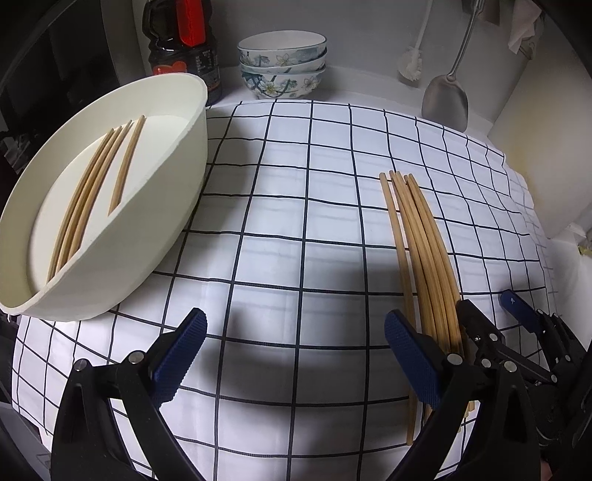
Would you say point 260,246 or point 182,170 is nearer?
point 182,170

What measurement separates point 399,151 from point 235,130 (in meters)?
0.193

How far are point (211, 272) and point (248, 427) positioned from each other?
0.362ft

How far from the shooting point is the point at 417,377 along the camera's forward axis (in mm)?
69

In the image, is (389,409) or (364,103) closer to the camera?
(389,409)

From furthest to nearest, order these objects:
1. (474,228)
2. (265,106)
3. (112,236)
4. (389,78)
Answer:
(389,78)
(265,106)
(474,228)
(112,236)

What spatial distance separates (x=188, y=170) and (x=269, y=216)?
0.246ft

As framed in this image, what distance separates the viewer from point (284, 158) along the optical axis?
0.214 m

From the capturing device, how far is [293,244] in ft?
0.560

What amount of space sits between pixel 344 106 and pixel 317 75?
0.056m

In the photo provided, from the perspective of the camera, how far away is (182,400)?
110mm

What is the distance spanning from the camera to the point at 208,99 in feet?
0.858

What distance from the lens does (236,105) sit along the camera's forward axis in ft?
0.799

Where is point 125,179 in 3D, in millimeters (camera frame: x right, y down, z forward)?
(-163, -65, 165)

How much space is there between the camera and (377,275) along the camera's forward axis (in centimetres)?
16.3

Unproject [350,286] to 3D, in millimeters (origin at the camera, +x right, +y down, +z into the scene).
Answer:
(39, 28, 158)

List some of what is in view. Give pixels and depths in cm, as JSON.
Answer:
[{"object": "checked cloth", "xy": [296, 207], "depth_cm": 18.6}, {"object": "cream oval basin", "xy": [159, 229], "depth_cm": 12.2}]

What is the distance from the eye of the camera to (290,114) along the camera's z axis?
0.234 m
